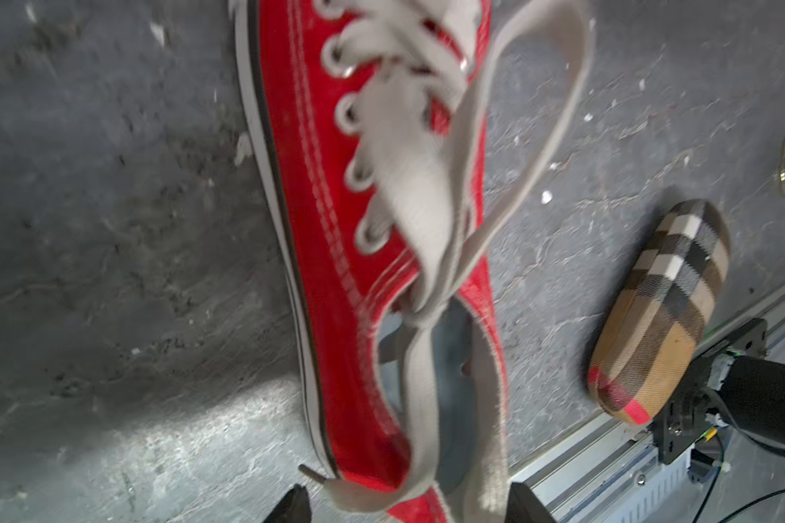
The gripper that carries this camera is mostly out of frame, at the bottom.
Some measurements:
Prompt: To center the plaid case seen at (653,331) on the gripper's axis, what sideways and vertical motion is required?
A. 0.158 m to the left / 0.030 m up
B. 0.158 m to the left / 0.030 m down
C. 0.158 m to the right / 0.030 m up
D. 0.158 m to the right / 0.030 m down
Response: D.

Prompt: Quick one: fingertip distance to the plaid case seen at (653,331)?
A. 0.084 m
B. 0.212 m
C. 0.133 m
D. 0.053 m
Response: B.

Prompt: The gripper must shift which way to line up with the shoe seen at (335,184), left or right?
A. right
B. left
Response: B.

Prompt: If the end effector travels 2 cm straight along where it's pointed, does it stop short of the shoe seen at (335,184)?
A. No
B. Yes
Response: B.

